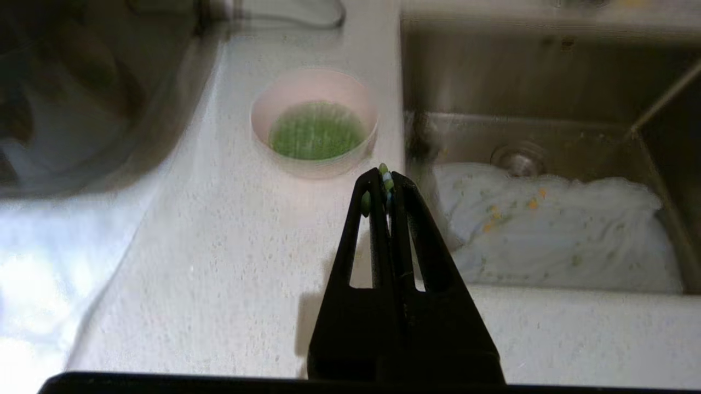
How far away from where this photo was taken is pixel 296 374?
0.26 meters

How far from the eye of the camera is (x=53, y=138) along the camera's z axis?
9.62 inches

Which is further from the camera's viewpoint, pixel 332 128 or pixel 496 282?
pixel 496 282

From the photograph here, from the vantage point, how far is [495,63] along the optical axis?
0.57m

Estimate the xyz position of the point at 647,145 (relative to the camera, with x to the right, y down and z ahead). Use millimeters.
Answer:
(539, -94, 646)

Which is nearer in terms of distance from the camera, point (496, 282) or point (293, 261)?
point (293, 261)

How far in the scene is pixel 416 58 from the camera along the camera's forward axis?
57.4 centimetres

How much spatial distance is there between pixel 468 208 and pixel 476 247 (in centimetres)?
6.7

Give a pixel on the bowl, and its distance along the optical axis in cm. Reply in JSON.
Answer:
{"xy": [315, 82], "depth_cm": 37.5}

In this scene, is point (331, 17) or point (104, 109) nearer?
point (104, 109)

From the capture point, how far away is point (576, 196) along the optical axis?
22.88 inches

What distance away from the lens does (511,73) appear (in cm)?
58.9

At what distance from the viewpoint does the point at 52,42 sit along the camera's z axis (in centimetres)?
21.1

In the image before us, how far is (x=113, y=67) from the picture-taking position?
0.839ft

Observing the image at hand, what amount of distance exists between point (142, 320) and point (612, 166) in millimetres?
739

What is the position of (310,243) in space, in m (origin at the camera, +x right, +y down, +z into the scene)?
(-0.037, 0.041, 0.314)

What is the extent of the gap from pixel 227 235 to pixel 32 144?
14.8cm

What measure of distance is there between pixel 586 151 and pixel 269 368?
2.152 feet
